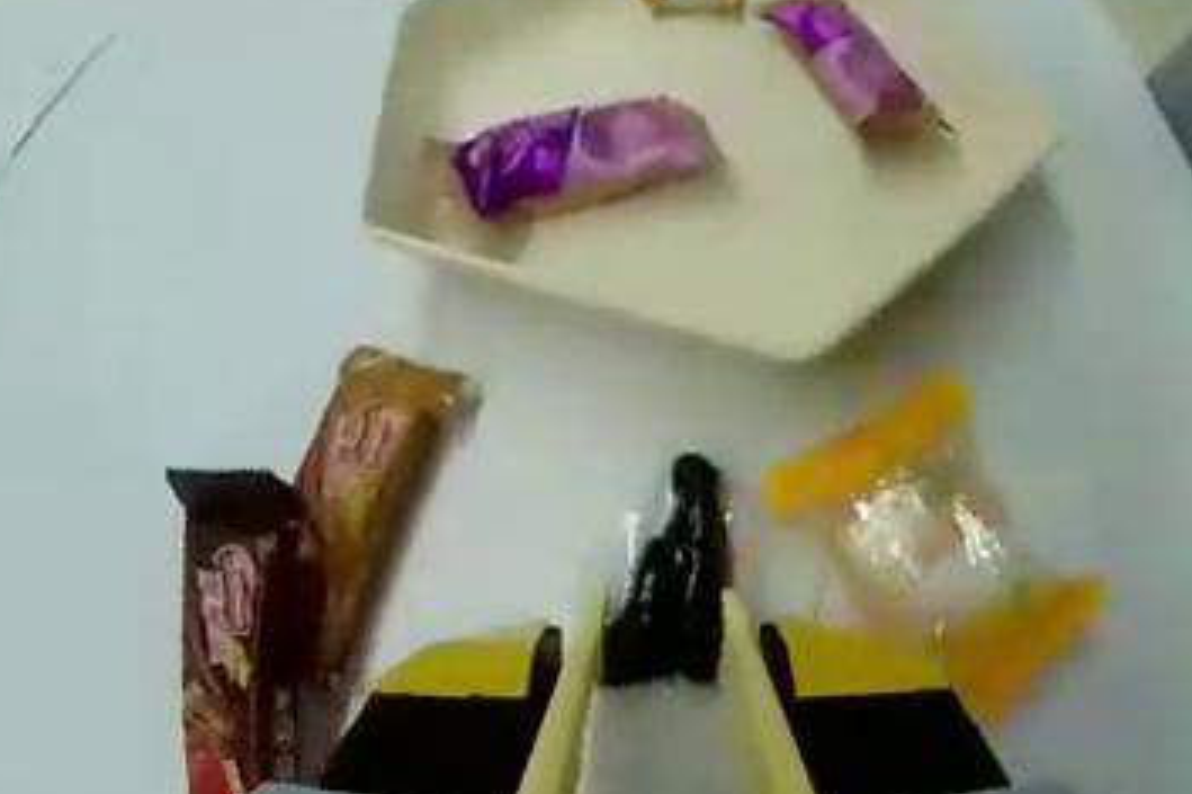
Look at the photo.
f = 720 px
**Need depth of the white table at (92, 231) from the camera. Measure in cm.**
Depth: 22.7 centimeters.

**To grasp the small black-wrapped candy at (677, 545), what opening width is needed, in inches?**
0.9 inches wide.

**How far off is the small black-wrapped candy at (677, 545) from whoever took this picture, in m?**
Maybe 0.148 meters.

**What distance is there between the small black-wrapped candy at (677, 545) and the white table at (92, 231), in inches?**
10.4 inches or so.

